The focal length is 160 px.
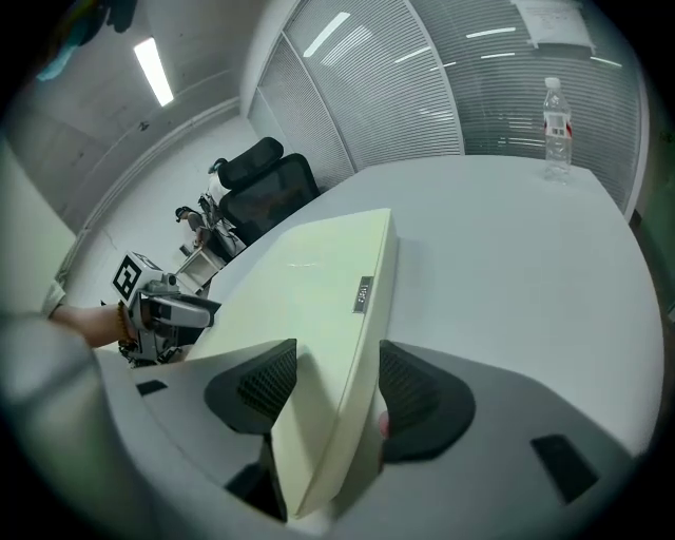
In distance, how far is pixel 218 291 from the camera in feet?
1.444

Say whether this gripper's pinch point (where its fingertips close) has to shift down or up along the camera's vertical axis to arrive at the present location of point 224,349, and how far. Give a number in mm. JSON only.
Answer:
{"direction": "down", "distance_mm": 32}

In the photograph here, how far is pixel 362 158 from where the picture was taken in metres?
1.395

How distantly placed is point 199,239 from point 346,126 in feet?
9.889

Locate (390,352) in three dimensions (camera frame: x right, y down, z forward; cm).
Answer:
(2.7, 4.5, 7.5)

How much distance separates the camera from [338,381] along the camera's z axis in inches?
3.52

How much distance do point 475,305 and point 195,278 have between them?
416.8 cm

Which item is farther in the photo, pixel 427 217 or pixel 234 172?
pixel 234 172

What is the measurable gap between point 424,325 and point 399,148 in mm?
1408

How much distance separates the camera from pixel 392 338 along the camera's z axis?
0.148m

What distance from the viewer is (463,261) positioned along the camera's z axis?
171 millimetres

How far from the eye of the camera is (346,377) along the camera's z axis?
3.54 inches

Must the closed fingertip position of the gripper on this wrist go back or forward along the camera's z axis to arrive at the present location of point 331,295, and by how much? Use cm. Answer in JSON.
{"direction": "forward", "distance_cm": 2.2}

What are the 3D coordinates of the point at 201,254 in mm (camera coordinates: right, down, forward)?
(-2607, -221, 2500)

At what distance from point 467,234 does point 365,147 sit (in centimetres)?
150.7

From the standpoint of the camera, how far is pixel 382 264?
0.135 meters

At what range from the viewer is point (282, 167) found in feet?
2.391

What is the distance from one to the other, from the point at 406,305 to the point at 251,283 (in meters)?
0.189

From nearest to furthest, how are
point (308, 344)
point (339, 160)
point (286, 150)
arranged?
1. point (308, 344)
2. point (339, 160)
3. point (286, 150)

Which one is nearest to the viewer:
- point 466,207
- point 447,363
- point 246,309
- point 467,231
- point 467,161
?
point 447,363

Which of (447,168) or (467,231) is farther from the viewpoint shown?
(447,168)

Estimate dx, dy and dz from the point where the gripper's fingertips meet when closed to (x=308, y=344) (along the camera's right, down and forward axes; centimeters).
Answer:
(-1.5, 0.4, 0.3)

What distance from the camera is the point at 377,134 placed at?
1092mm

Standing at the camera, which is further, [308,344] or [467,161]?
[467,161]

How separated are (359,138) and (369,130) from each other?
0.515 feet

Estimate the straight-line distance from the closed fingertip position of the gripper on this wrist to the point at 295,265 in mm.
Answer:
95

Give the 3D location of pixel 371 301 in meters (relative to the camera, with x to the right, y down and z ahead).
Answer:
(0.025, 0.026, 0.116)
